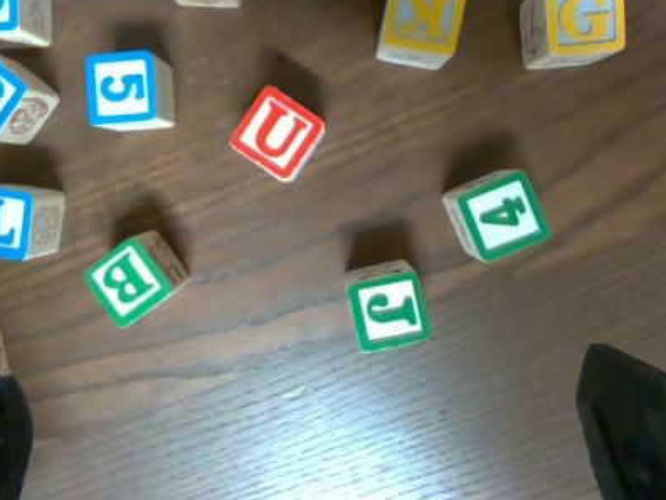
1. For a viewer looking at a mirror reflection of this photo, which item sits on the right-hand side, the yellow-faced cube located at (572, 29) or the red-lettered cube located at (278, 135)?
The red-lettered cube
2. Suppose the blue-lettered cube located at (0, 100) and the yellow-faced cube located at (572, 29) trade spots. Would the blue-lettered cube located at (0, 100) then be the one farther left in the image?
No
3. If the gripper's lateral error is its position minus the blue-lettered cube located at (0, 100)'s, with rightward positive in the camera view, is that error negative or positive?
Positive
